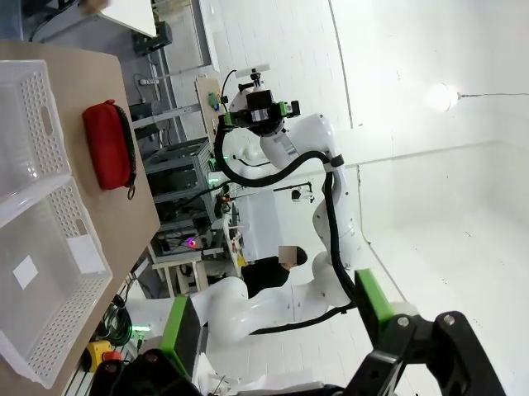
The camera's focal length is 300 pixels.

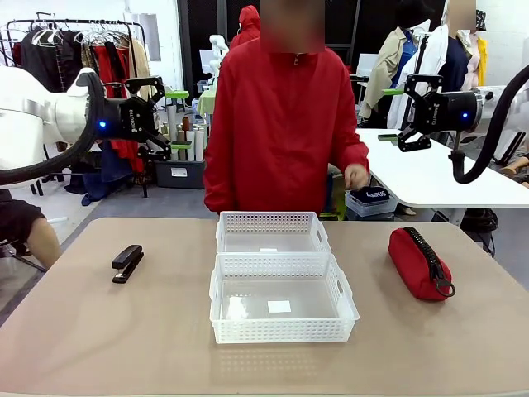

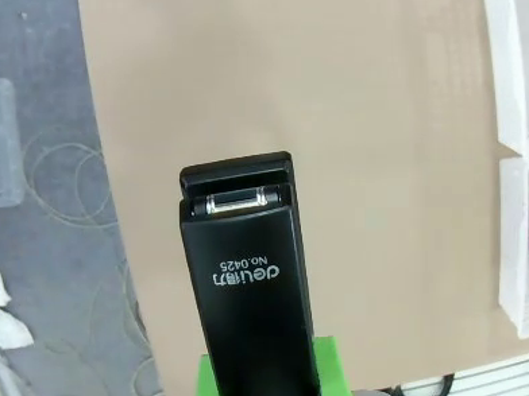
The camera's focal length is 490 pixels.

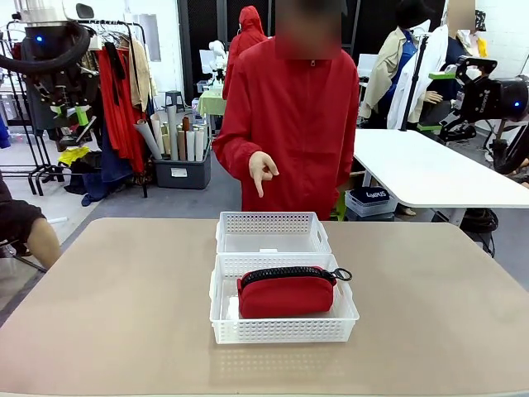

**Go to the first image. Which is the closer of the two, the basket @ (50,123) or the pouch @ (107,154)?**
It's the basket.

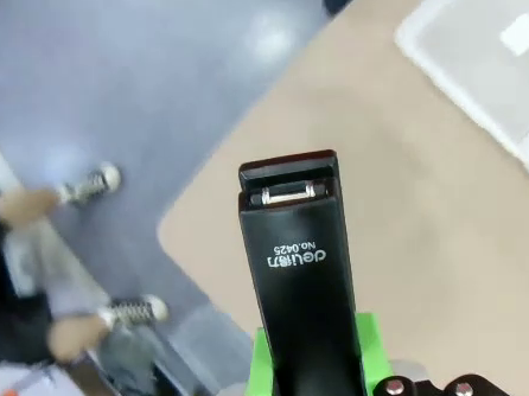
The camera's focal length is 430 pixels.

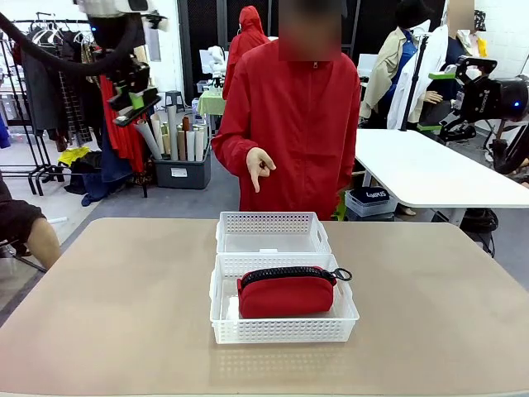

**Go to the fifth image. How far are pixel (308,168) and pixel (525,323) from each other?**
The distance is about 0.54 meters.

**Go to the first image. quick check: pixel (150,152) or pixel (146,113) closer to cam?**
Pixel (146,113), by the look of it.

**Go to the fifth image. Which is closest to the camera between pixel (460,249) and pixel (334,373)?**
That would be pixel (334,373).

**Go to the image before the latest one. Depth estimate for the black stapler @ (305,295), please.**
I'd say 0.11 meters.

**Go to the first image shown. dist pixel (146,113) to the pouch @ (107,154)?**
~1.96 meters

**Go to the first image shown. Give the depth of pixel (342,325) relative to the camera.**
Pixel (342,325) sits about 3.07 meters away.

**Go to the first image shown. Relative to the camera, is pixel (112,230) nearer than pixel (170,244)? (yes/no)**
yes

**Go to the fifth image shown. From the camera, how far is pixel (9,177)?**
Looks like 1.88 meters.

